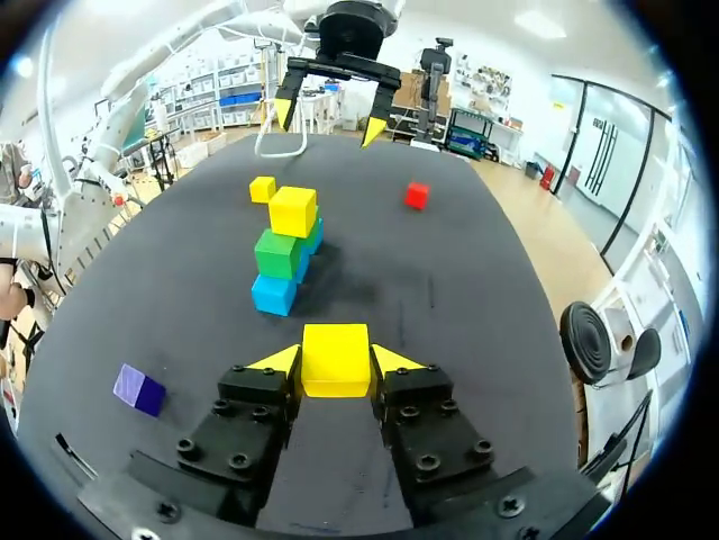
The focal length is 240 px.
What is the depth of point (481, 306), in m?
0.22
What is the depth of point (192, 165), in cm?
238.9
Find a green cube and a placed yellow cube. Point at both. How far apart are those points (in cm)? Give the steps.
Green cube: at (278, 252), depth ≈ 17.5 cm
Placed yellow cube: at (335, 349), depth ≈ 9.9 cm
Gap across the image ≈ 6.4 cm
Depth gap = 17.5 - 9.9 = 7.6 cm
Total distance = sqrt(gap across the image^2 + depth gap^2) = sqrt(6.4^2 + 7.6^2) = 9.9 cm
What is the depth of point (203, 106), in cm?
246.0
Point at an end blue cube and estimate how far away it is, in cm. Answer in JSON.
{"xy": [273, 295], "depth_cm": 18.5}
